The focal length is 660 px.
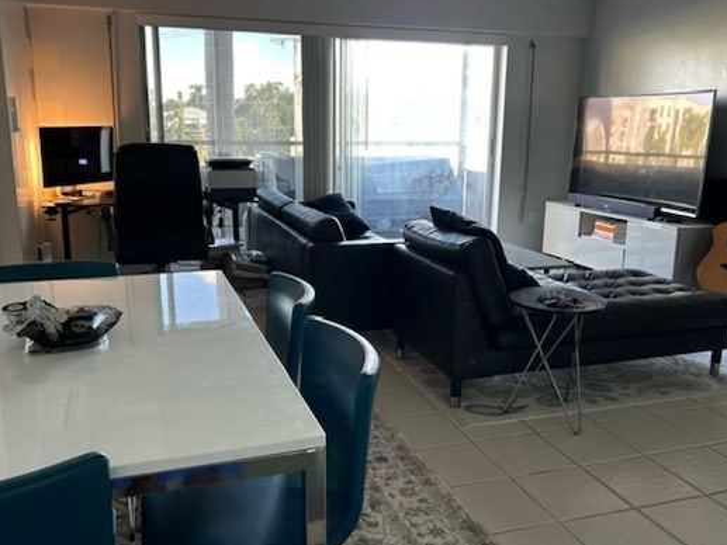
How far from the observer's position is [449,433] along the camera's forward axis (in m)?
2.85

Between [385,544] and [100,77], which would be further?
[100,77]

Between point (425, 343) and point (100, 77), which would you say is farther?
point (100, 77)

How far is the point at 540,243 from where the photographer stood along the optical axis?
6631 millimetres

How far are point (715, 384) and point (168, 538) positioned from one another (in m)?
3.06

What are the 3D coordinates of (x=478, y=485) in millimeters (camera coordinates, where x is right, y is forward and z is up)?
(423, 2452, -781)

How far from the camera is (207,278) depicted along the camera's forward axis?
7.12 ft

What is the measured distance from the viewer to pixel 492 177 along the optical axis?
6435 mm

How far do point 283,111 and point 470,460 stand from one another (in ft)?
13.2

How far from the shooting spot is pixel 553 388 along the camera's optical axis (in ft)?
10.7

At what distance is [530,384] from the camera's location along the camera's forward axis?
3410 millimetres

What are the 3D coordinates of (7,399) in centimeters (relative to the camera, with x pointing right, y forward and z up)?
(-65, 121, -23)

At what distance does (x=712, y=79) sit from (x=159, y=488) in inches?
206

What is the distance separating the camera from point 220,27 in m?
5.31

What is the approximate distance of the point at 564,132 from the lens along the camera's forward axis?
649 centimetres

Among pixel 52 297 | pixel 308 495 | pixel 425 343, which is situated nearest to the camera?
pixel 308 495

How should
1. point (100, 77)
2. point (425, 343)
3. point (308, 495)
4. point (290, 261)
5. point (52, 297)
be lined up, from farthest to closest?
point (100, 77) > point (290, 261) > point (425, 343) > point (52, 297) > point (308, 495)

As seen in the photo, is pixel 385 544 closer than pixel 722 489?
Yes

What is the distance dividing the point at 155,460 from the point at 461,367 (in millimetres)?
2159

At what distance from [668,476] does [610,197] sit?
140 inches

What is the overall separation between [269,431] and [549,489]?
165 centimetres

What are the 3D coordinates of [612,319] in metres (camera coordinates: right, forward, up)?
(1.19, 3.19, -0.22)

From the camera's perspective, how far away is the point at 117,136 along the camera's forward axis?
525 cm
